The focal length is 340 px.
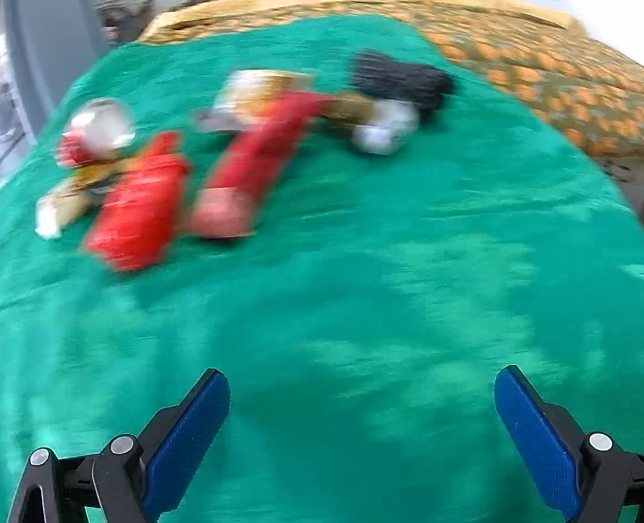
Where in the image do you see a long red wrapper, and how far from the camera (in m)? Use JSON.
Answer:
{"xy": [253, 160], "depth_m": 0.180}

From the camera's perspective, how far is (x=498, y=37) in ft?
1.765

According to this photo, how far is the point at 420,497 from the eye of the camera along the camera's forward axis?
0.300 feet

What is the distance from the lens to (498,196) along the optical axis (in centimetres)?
19.1

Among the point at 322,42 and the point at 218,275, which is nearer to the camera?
the point at 218,275

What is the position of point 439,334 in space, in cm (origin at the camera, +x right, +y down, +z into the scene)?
(4.9, 3.0, 13.4)

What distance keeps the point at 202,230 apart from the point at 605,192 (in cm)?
27.1

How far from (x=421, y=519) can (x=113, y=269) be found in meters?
0.198

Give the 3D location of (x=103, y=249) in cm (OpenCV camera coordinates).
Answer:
(-11.4, -0.8, 15.0)

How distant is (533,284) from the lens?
0.475 feet

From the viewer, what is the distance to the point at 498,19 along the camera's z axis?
774 millimetres

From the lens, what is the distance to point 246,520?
0.297 feet

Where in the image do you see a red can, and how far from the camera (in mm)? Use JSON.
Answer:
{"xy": [98, 132], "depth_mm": 209}

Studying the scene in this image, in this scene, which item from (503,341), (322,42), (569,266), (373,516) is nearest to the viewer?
(373,516)

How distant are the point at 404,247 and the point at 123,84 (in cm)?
58.4

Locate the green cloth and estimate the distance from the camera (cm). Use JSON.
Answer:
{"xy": [364, 299], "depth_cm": 14.8}

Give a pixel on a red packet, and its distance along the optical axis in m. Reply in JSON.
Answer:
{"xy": [134, 210], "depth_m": 0.162}

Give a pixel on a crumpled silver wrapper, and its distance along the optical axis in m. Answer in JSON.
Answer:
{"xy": [386, 130], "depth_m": 0.208}

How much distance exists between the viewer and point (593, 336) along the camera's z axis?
12.2 centimetres

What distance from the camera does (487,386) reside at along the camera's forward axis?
0.116 meters

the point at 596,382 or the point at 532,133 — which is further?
the point at 532,133

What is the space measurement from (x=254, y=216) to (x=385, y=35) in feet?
1.598
